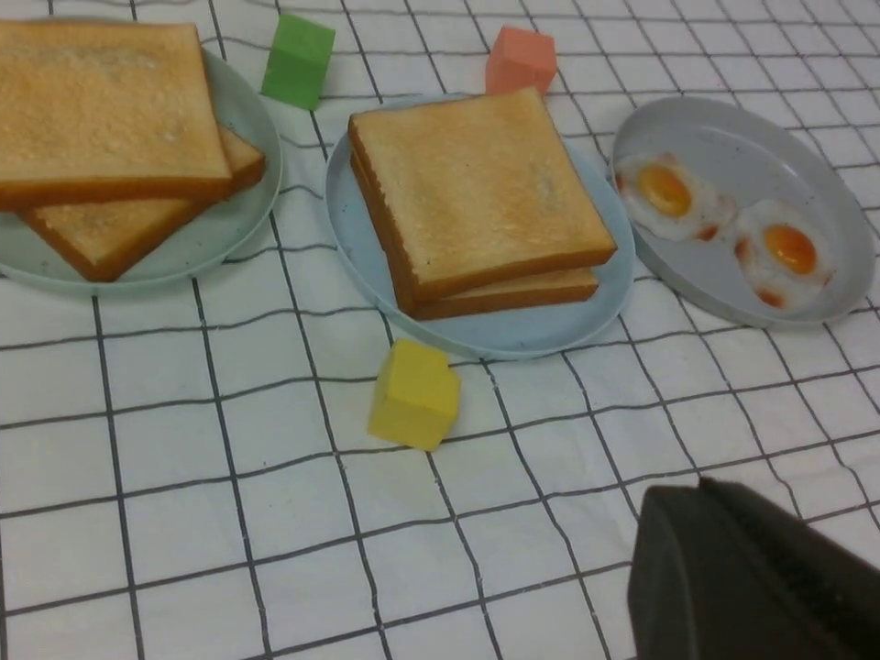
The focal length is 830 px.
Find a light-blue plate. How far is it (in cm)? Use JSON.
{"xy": [529, 333], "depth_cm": 45.7}
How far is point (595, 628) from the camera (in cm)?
37.6
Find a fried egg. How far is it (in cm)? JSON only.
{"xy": [676, 204], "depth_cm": 53.3}
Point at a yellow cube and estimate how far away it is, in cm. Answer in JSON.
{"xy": [415, 392], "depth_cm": 37.8}
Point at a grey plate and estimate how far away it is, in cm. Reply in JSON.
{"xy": [749, 157], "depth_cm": 59.1}
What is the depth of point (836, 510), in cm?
44.8
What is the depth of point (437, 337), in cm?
42.5
